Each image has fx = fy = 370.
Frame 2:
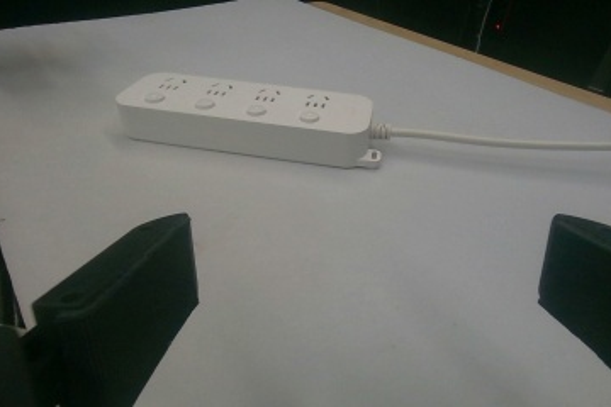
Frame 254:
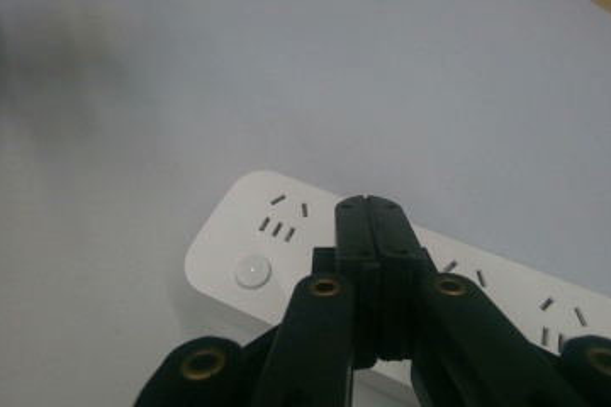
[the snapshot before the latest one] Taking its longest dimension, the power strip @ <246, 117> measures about 19.7 cm.
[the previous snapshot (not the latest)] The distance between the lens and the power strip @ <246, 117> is 27.9 cm.
